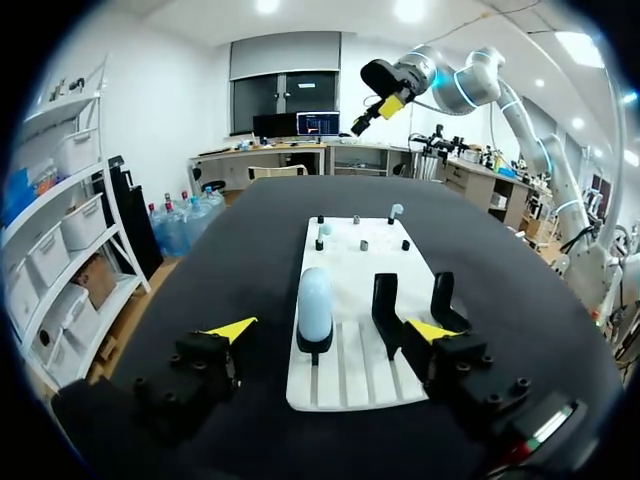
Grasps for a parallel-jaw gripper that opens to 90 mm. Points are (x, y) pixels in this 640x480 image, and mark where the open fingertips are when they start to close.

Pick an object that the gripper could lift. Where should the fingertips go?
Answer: [[360, 323], [408, 320]]

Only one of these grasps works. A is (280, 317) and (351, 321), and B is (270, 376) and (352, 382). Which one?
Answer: A

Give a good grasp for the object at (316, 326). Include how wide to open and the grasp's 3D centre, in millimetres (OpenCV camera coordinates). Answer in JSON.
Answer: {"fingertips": [[285, 318], [345, 320]], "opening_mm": 45, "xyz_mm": [-11, 56, 148]}

